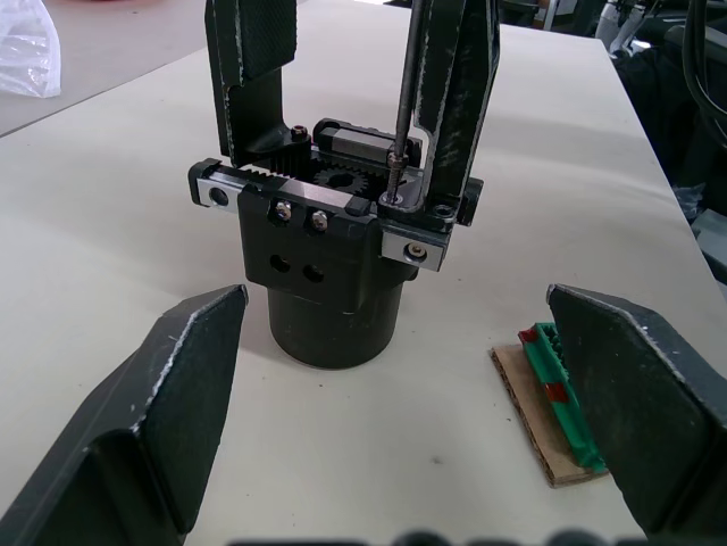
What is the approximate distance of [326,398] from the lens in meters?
0.147

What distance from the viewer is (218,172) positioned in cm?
13.3

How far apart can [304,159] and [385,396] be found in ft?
0.271

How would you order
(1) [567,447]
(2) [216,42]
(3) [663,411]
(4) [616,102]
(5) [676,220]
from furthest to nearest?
(4) [616,102], (5) [676,220], (1) [567,447], (2) [216,42], (3) [663,411]

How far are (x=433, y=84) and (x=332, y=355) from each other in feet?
0.300

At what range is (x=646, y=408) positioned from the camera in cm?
6.8

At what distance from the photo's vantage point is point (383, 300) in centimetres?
14.2

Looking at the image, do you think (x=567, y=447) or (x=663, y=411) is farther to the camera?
(x=567, y=447)

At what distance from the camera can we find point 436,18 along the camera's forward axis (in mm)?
83

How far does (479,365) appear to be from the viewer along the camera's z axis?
0.533ft

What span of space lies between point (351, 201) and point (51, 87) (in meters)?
0.325

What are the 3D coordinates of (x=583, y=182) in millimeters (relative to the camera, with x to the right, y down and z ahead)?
(139, -57, 282)

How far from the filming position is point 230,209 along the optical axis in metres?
0.132

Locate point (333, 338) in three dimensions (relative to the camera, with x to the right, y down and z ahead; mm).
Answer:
(-10, 21, 145)

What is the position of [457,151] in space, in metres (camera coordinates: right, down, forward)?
(0.022, -0.029, 0.106)

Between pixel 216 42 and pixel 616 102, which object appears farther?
pixel 616 102

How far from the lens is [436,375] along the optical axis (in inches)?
6.20

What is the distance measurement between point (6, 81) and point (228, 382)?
0.364m

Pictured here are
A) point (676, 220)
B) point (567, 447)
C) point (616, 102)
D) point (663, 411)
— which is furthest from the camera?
point (616, 102)

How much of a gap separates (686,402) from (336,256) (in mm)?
78

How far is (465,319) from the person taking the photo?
0.180 m

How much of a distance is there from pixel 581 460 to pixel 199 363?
114 millimetres

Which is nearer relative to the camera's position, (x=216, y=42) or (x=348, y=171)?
(x=216, y=42)
